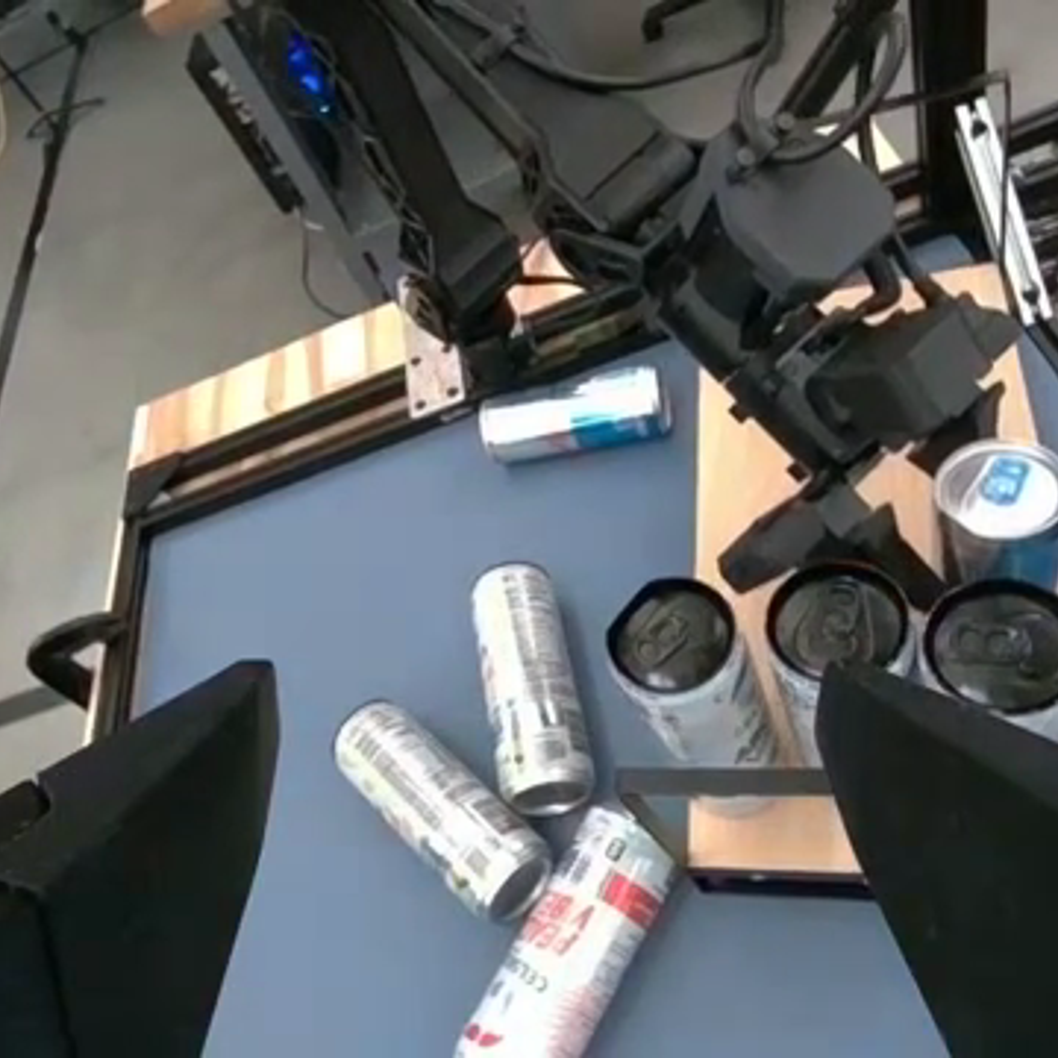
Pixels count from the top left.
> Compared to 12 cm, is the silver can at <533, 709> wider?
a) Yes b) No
b
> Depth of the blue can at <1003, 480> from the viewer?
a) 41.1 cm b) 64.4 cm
a
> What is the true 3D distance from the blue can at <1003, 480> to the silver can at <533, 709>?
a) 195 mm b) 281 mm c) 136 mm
b
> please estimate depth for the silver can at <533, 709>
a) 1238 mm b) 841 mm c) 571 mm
c
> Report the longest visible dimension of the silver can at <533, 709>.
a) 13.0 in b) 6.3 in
b
